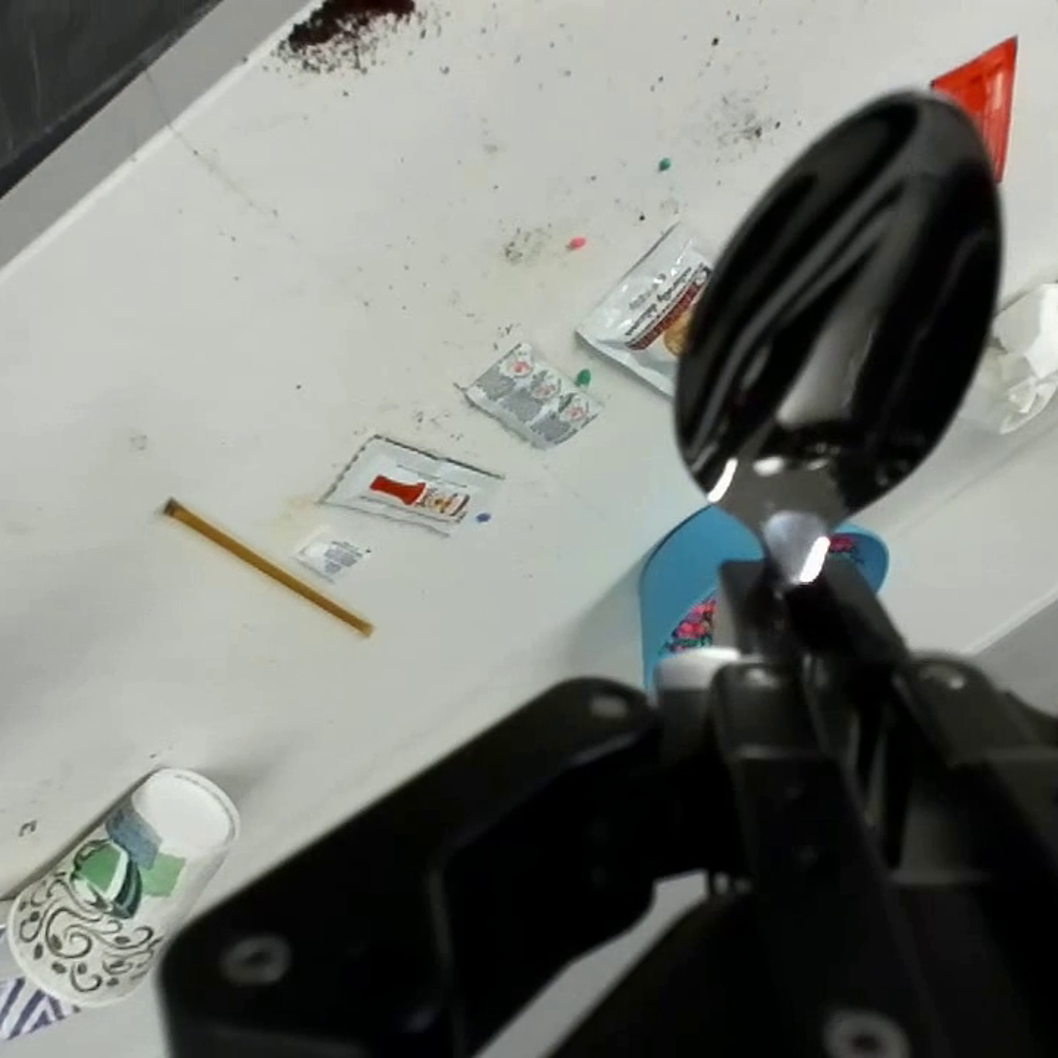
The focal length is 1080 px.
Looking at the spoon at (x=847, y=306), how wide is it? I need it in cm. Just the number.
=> 6.0
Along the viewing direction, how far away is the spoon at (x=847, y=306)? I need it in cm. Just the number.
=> 15.3
